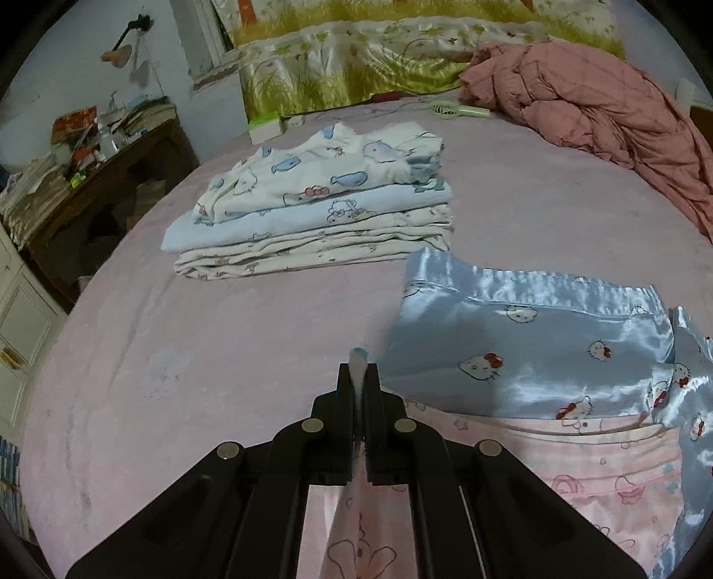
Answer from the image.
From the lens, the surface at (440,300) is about 20.1cm away.
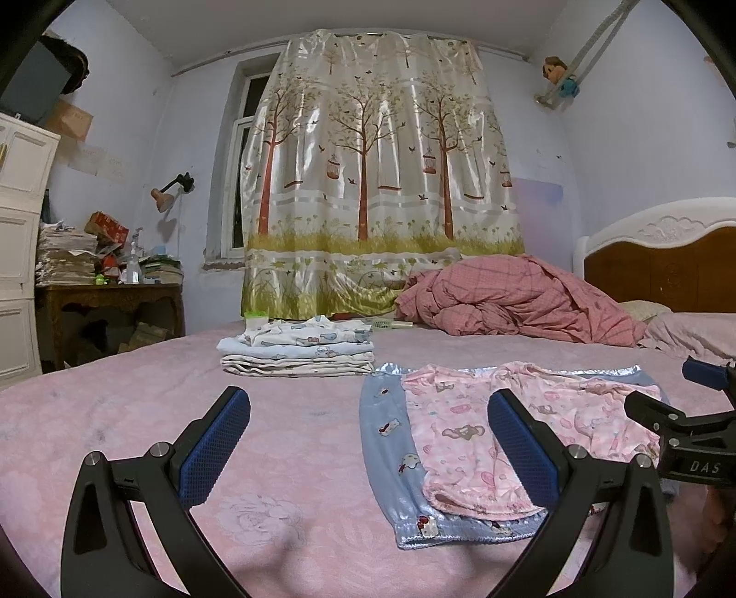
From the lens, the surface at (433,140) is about 125.7cm away.
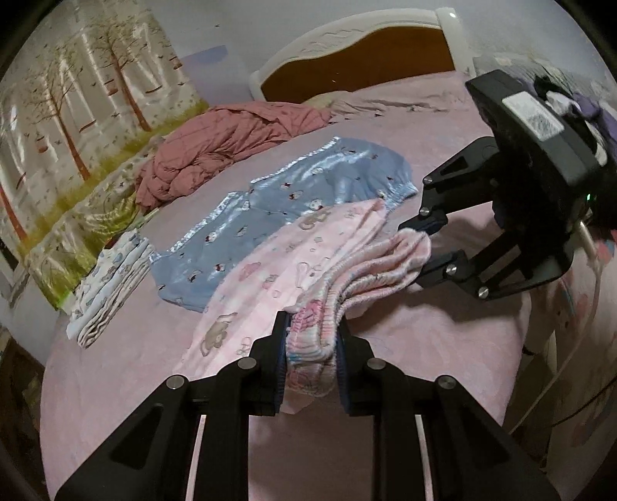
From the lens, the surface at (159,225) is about 75.7cm away.
